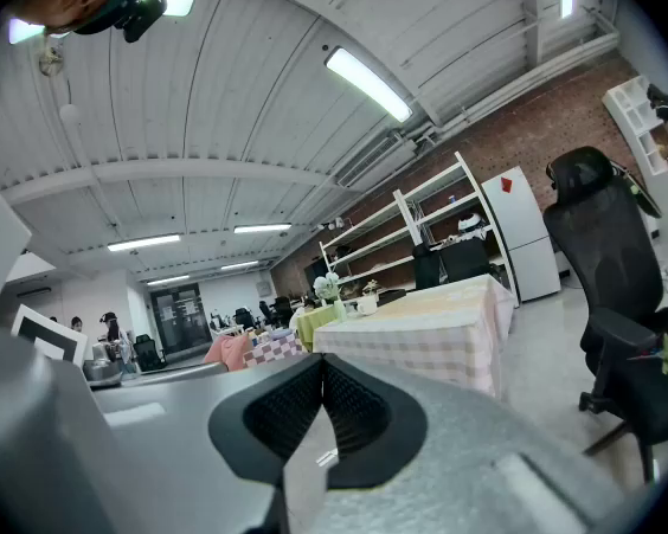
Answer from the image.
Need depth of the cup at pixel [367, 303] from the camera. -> 0.91 m
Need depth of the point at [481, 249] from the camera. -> 1.61 m
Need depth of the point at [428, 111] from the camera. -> 1.77 m
